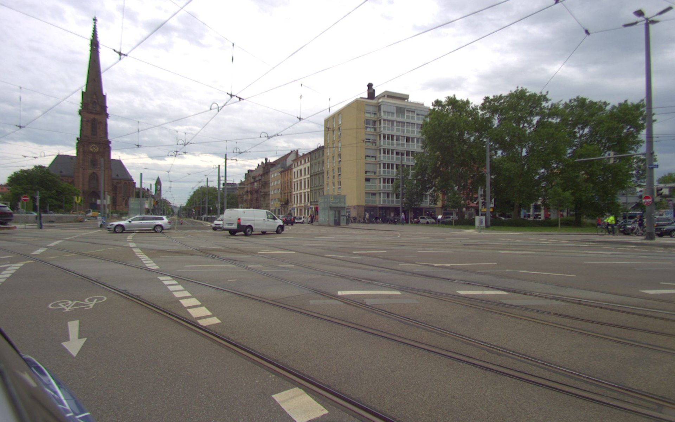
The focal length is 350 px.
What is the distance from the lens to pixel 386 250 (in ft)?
48.6

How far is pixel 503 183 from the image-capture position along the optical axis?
4819cm

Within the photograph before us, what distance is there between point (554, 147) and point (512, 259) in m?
43.2

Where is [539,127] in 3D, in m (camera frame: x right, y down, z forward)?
(29.34, -11.34, 49.70)

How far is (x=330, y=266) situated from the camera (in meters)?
10.2

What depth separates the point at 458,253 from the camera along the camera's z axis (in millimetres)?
13782

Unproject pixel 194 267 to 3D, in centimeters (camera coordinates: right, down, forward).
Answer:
(-381, 154, 972)

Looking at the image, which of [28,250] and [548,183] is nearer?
[28,250]

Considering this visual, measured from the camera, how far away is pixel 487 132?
169 ft

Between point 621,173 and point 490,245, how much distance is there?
41.0 metres

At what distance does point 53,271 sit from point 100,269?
1057 millimetres

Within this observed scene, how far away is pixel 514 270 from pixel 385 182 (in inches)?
2267

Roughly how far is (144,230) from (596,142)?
57079 mm

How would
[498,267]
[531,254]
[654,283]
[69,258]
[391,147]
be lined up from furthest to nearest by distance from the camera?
[391,147] → [531,254] → [69,258] → [498,267] → [654,283]

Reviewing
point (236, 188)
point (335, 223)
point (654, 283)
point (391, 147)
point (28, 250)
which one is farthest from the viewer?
point (391, 147)

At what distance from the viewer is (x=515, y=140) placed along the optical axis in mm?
46929

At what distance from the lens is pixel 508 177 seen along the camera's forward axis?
4952cm

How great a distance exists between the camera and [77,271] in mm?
8940

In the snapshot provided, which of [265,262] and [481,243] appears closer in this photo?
[265,262]

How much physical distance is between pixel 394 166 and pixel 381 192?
5704mm

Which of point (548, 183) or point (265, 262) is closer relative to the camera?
point (265, 262)

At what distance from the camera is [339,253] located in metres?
13.7

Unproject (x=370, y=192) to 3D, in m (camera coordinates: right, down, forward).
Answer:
(7.19, -3.22, 66.27)
